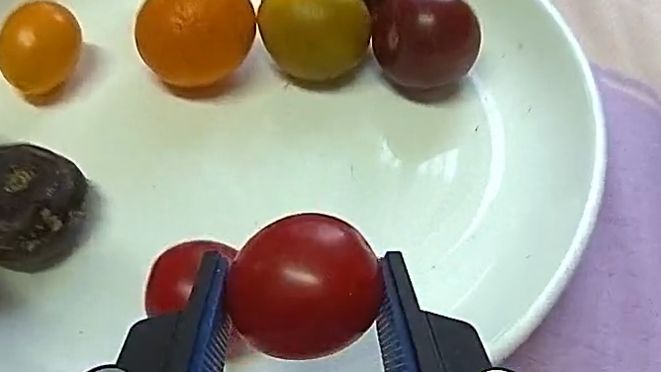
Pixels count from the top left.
Which object is smaller, the orange at (197, 20) or the red tomato at (307, 279), in terms of real physical size?
the red tomato
Does the orange at (197, 20) appear to the left or to the right of the red tomato at (307, 279) in the frame?
left
in the frame, does the orange at (197, 20) sit left or right of the white plate at (483, 185)?
left
